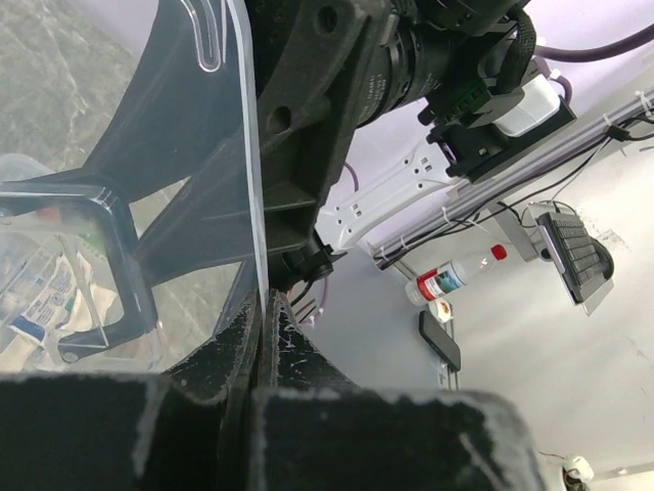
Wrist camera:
Query: How far away does the spot at pixel [415, 220] sit from the point where this was shot?
Result: 98.5 cm
Query: Are the camera and the spot at pixel [194, 96] separated by more than 10 cm? Return a boolean.
Result: true
Query: What depth does the camera see the spot at pixel [446, 223] at?
Result: 95.5 cm
